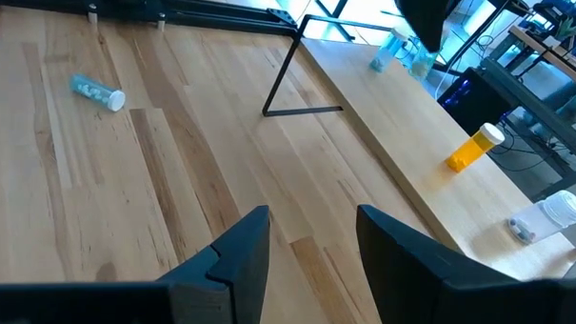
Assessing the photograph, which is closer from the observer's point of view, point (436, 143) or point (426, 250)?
point (426, 250)

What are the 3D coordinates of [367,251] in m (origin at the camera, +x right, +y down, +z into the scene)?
(0.024, 0.027, 0.094)

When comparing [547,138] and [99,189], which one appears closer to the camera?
[99,189]

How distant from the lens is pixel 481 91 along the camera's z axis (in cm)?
249.0

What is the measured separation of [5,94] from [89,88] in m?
0.09

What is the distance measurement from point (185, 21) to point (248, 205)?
0.41 meters

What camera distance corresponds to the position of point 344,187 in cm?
49.5

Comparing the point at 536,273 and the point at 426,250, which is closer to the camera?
the point at 426,250

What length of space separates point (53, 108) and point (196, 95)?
0.19m

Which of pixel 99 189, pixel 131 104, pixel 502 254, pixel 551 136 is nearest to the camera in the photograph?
pixel 502 254

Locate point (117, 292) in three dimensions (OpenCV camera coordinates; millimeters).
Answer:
(-20, 15, 35)

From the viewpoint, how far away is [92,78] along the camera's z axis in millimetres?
429

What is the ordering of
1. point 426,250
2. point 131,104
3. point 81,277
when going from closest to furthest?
1. point 426,250
2. point 81,277
3. point 131,104

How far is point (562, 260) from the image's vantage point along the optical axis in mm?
342

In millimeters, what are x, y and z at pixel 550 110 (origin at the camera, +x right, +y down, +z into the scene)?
(2122, -419, 2465)

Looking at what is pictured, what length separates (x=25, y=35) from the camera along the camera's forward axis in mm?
427

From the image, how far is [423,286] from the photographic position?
6.4 centimetres

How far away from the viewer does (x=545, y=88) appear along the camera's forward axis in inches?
108.64

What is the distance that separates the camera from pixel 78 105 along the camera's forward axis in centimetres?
39.2

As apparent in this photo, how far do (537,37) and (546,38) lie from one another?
62 mm

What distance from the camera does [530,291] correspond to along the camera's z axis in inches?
1.54

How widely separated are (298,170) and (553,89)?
3.29 m

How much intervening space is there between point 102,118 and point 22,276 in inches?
7.99
